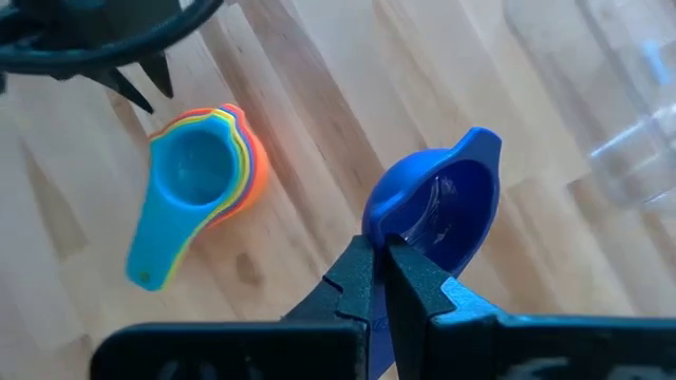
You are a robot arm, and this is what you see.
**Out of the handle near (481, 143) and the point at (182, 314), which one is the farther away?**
point at (182, 314)

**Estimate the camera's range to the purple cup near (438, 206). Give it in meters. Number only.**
0.135

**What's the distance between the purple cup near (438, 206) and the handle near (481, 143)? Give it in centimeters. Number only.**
3.0

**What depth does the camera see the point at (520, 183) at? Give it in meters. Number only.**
0.308

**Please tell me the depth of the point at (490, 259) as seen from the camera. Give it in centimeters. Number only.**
30.7

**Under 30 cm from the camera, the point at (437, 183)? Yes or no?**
Yes

